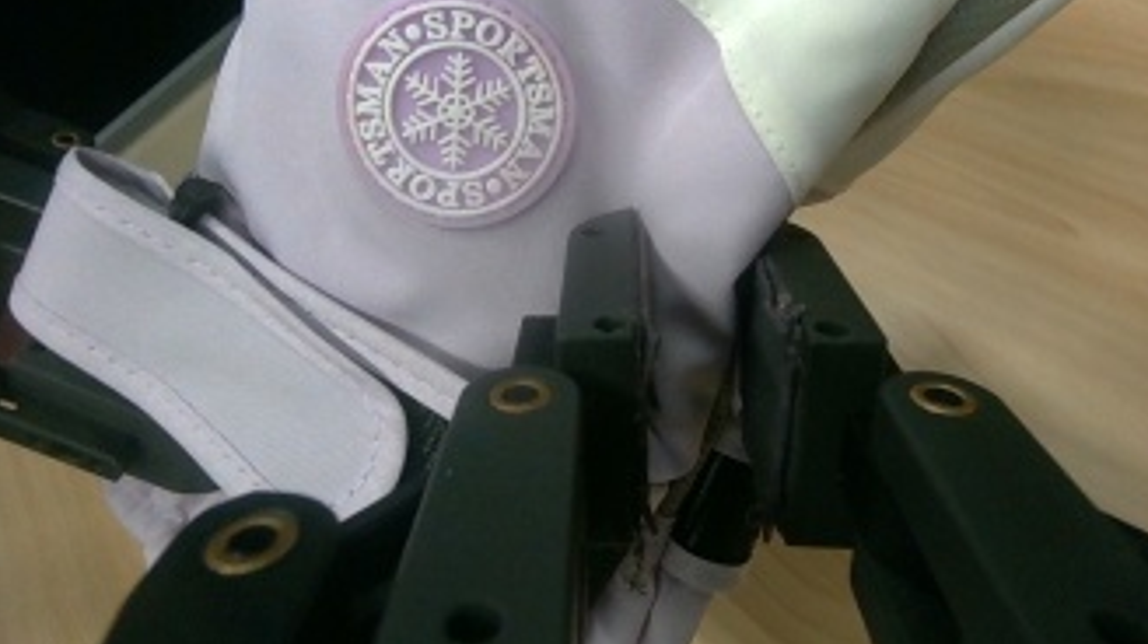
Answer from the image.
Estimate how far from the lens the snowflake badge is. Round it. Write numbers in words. Nine centimetres
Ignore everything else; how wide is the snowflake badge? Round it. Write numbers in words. Three centimetres
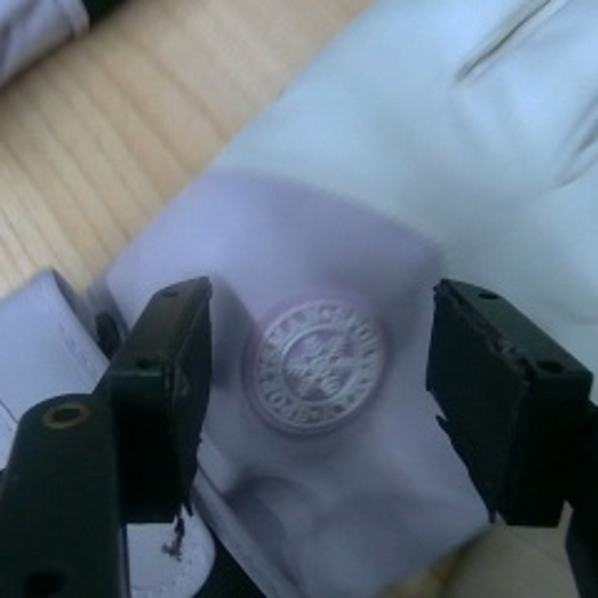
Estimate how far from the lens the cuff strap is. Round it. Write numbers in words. Eleven centimetres
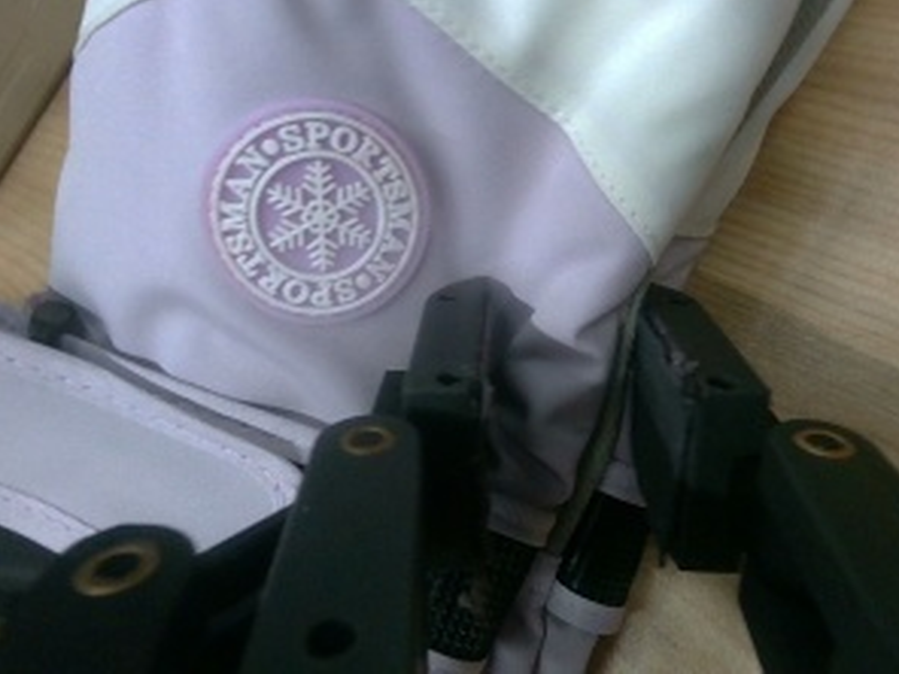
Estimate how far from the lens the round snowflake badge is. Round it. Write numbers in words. Ten centimetres
